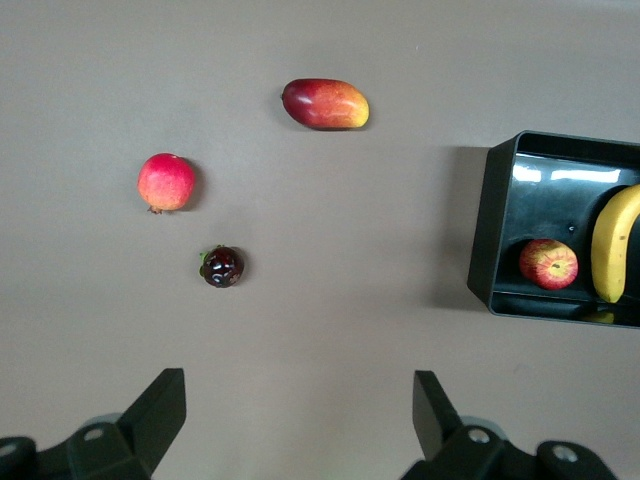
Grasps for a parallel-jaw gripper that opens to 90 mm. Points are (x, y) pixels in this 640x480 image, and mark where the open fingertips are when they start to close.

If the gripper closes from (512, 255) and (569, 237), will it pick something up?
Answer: Yes

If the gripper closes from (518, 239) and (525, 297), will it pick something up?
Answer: No

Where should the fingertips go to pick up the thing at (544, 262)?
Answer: [[540, 234], [549, 291]]

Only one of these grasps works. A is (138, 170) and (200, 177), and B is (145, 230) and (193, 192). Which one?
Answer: A

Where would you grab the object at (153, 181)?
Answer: [[152, 153], [176, 213]]

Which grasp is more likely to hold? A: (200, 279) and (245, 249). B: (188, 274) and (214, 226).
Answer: A

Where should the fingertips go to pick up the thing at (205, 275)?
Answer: [[207, 245], [241, 285]]

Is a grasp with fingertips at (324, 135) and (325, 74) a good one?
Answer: Yes

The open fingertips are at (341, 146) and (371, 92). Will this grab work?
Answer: No

